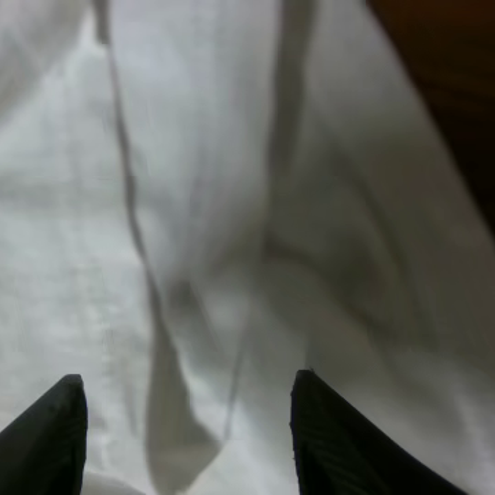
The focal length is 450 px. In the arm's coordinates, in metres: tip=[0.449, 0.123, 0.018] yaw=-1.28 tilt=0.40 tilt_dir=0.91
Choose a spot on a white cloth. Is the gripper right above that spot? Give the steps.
White cloth: at (124, 191)
Going straight down, the gripper lands at: (209, 363)
Offset right in the image ≈ -0.024 m
Offset up in the image ≈ 0.047 m
Image right, in the arm's axes = (cos(yaw), sin(yaw)) = (cos(-1.28), sin(-1.28)) = (0.287, -0.958)
Image up, in the arm's axes = (-sin(yaw), cos(yaw)) = (0.958, 0.287)
Move = offset right · image right + offset up · image up = -0.024 · (0.287, -0.958) + 0.047 · (0.958, 0.287) = (0.038, 0.036) m
New position = tip + move = (0.449, 0.123) + (0.038, 0.036) = (0.487, 0.159) m
Length of the move = √(0.038² + 0.036²) = 0.052 m
Lined up (within 0.02 m)? 0.052 ≥ 0.02, so no
